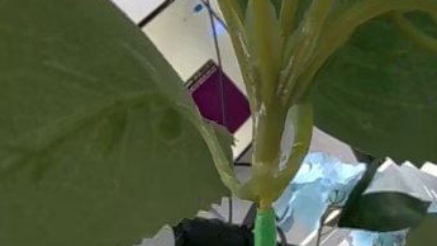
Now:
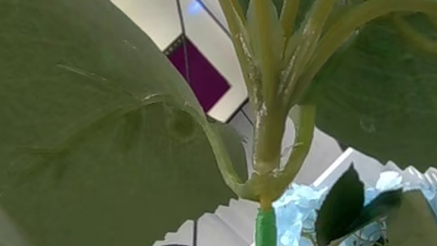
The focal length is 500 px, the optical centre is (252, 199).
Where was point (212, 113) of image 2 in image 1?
[236, 134]
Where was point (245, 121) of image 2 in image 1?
hidden
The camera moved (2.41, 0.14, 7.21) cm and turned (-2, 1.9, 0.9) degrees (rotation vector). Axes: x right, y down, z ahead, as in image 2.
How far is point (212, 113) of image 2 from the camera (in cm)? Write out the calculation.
Same point in image 1: (236, 134)
Lens distortion: small
Without the rotation = (236, 134) rotated by (2, -1.9, -0.9) degrees = (218, 116)
Disparity in x = 218 - 212 = 6 px, too small to triangulate
Estimated depth ≈ 193.1 cm
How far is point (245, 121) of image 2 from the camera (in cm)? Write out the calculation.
Same point in image 1: hidden, so can't triangulate
Estimated depth ≈ 208.5 cm
